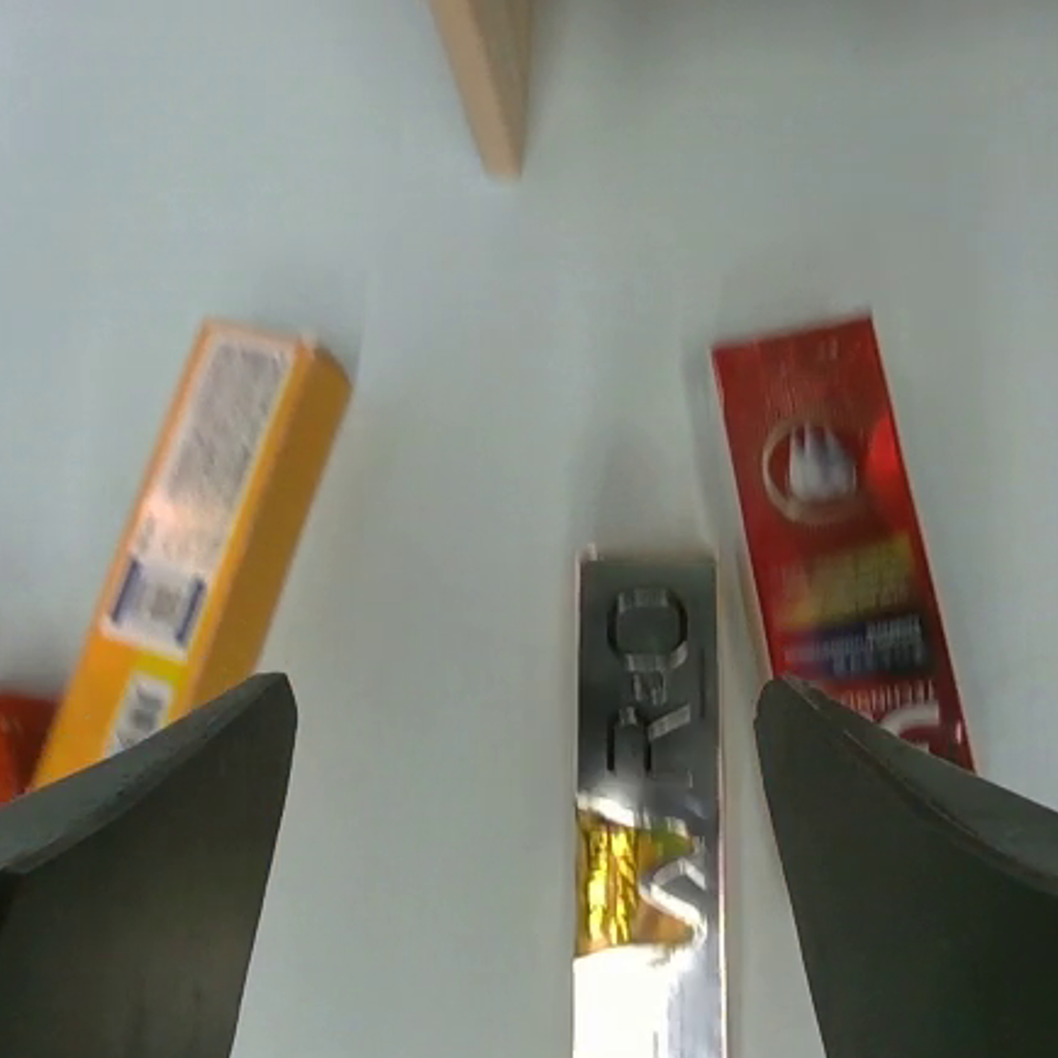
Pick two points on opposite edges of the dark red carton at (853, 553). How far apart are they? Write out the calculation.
Real size ≈ 5.5 cm
Edge pixels: (752, 577), (923, 538)
Size in pixels = √((923 − 752)² + (577 − 538)²) = 175 px
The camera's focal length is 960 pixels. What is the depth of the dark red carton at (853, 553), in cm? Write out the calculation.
Depth = focal length × real size / size in pixels = 960 × 5.5 / 175 = 30.2 cm
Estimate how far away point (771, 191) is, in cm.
37.2
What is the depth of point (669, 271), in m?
0.373
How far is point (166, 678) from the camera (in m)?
0.334
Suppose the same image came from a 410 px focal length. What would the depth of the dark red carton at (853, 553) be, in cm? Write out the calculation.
Depth = focal length × real size / size in pixels = 410 × 5.5 / 175 = 12.9 cm
